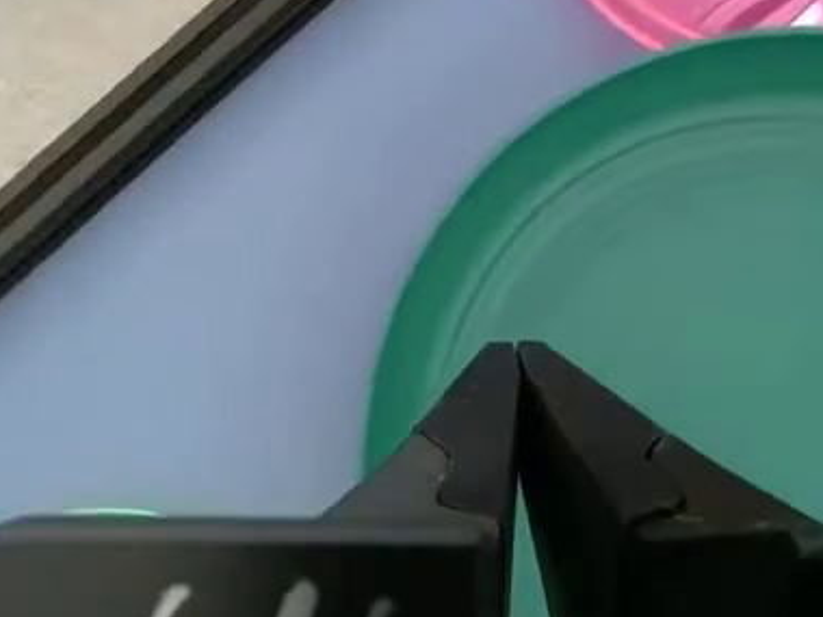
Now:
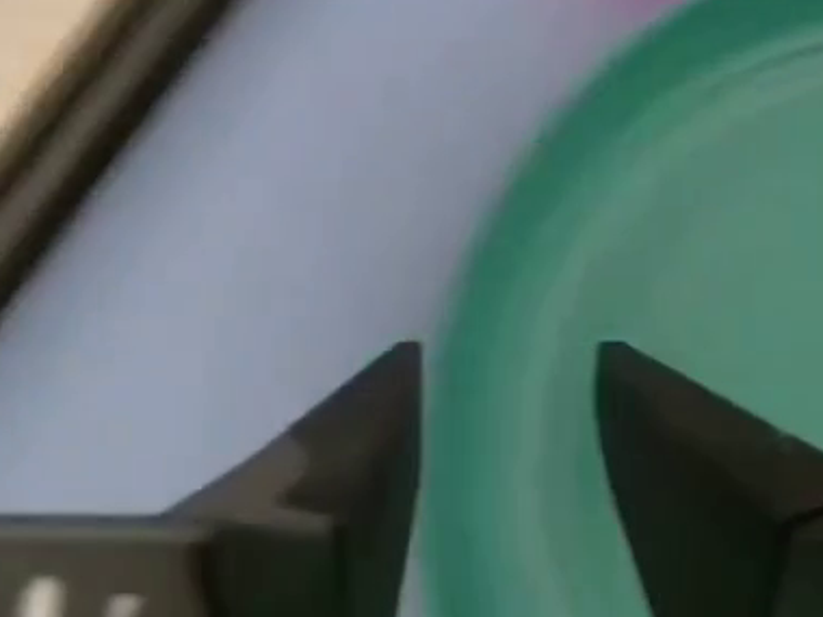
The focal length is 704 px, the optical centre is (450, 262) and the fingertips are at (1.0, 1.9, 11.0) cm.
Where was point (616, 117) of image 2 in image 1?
[563, 147]
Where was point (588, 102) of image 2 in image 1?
[542, 131]
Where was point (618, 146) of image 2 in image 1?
[562, 169]
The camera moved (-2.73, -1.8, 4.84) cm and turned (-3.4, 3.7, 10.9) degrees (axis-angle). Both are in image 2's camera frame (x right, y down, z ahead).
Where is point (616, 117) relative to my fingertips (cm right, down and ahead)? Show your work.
Same point in image 1: (563, 147)
Lens distortion: small
Without the rotation = (563, 147) rotated by (3.4, -3.7, -10.9) degrees = (490, 90)
Shift in x = 490 - 616 = -126 px
Pixels from centre = 490 - 450 = 40 px
Depth = (focal length * move right - pixels from centre * move ahead) / shift = (704 * (-2.73) - 40 * 4.84) / (-126) = (-1921.92 - 193.6) / (-126) = -2115.52 / (-126) = 16.8 cm
Right of the camera = (x - centre x) * depth / focal length = (616 - 450) * 16.8 / 704 = 4.0 cm
Down from the camera = (y - centre y) * depth / focal length = (117 - 262) * 16.8 / 704 = -3.5 cm
Offset = (right, down, depth) - fingertips = (4.0, -3.5, 16.8) - (1.0, 1.9, 11.0) = (3.0, -5.4, 5.8) cm
Would closing now pinch that exact spot? no
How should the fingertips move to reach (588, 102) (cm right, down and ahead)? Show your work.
Same point in image 1: (542, 131)
Lens distortion: small
Without the rotation = (542, 131) rotated by (3.4, -3.7, -10.9) degrees = (467, 77)
Shift in x = 467 - 588 = -121 px
Pixels from centre = 467 - 450 = 17 px
Depth = (focal length * move right - pixels from centre * move ahead) / shift = (704 * (-2.73) - 17 * 4.84) / (-121) = (-1921.92 - 82.28) / (-121) = -2004.2 / (-121) = 16.6 cm
Right of the camera = (x - centre x) * depth / focal length = (588 - 450) * 16.6 / 704 = 3.3 cm
Down from the camera = (y - centre y) * depth / focal length = (102 - 262) * 16.6 / 704 = -3.8 cm
Offset = (right, down, depth) - fingertips = (3.3, -3.8, 16.6) - (1.0, 1.9, 11.0) = (2.3, -5.7, 5.6) cm
Would closing now pinch that exact spot? no
